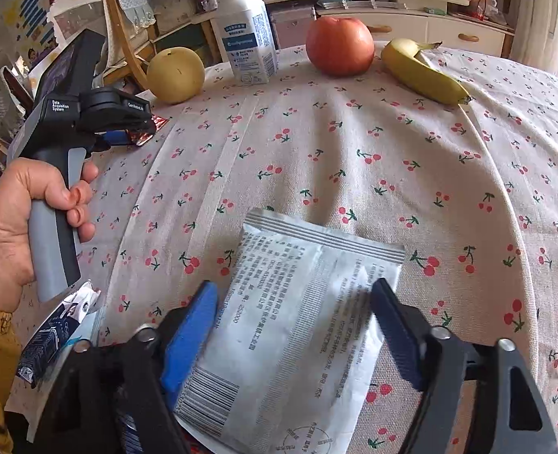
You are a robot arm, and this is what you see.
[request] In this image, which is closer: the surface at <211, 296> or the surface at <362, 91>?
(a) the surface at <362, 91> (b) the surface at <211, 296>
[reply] (b) the surface at <211, 296>
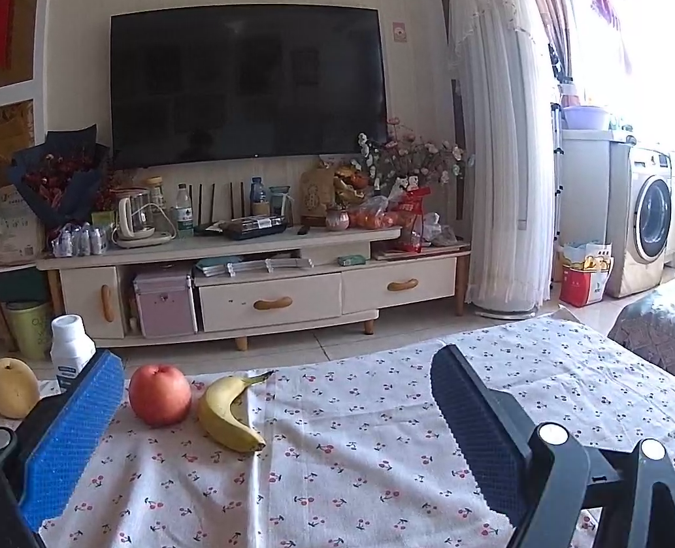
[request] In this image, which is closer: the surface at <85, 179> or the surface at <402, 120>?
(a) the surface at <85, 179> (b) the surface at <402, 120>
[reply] (a) the surface at <85, 179>
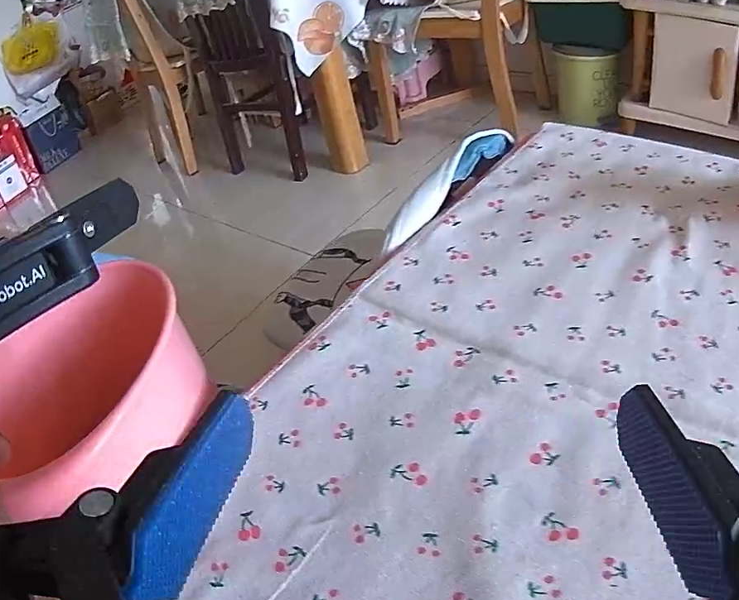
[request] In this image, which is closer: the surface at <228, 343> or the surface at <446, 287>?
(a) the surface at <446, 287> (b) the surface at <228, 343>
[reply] (a) the surface at <446, 287>
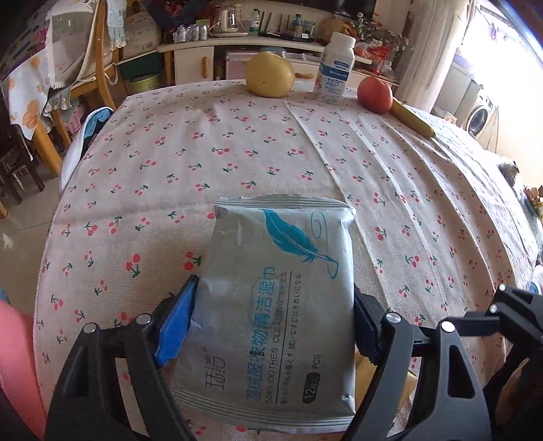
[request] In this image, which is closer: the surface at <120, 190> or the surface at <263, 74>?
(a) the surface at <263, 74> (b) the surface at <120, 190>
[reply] (b) the surface at <120, 190>
